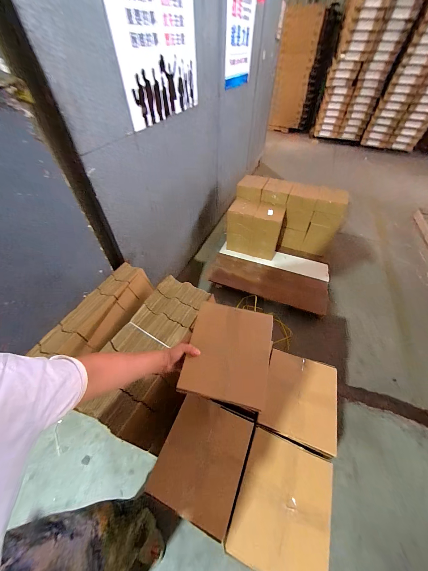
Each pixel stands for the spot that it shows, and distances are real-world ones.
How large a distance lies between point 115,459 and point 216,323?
91.3cm

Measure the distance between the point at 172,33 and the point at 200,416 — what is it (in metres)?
1.83

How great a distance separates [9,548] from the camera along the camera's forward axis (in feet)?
1.23

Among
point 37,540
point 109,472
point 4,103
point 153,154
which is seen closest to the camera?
point 37,540

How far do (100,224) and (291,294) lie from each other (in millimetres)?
1456

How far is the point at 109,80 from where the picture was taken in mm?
925

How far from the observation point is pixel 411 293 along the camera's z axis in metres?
2.04

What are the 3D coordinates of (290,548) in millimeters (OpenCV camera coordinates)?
(183, 626, 501)

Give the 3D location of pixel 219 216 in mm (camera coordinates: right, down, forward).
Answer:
(66, -816, 2473)

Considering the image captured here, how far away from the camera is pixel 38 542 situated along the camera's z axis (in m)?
0.41

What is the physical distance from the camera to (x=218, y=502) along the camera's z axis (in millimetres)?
538

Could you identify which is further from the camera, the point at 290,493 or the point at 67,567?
the point at 290,493

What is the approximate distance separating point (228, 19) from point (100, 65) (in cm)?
122.1

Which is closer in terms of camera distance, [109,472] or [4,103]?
[4,103]

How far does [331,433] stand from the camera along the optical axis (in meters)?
0.64

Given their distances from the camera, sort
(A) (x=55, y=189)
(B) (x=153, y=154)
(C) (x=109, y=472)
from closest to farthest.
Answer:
(A) (x=55, y=189), (C) (x=109, y=472), (B) (x=153, y=154)

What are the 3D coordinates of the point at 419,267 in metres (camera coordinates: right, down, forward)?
(2.017, -0.179, 2.058)

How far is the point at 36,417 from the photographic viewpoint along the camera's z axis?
25.8 centimetres

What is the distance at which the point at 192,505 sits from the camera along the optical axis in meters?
0.54

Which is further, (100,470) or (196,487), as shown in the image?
(100,470)

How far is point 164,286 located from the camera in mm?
1151

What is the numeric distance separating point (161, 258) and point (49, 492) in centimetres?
141.5

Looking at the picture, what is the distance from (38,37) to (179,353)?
109.4cm
